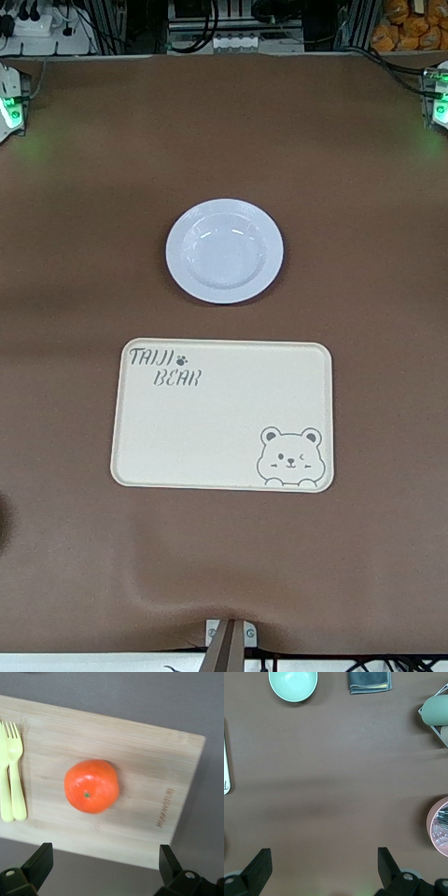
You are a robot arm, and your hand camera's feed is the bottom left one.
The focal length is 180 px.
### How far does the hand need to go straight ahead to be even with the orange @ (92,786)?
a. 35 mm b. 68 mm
b. 68 mm

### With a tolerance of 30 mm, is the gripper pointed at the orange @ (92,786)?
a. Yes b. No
b. No

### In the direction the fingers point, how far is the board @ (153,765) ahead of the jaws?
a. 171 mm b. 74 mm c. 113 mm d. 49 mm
c. 113 mm

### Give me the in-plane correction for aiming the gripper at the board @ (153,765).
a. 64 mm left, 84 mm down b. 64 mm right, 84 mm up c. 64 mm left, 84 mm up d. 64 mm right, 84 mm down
b. 64 mm right, 84 mm up

